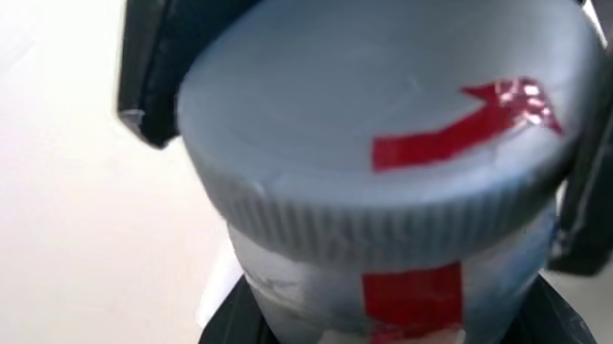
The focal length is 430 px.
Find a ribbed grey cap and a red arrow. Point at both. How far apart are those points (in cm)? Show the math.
Ribbed grey cap: at (384, 118), depth ~ 5.4 cm
Red arrow: at (518, 101), depth ~ 5.4 cm
Gap in the image plane ~ 1.7 cm
Depth gap = 5.4 - 5.4 = 0.0 cm
Straight-line distance = sqrt(gap in the image plane**2 + depth gap**2) = sqrt(1.7**2 + 0.0**2) = 1.7 cm
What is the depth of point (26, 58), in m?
0.448
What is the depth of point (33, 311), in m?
0.261
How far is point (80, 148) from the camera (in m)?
0.355
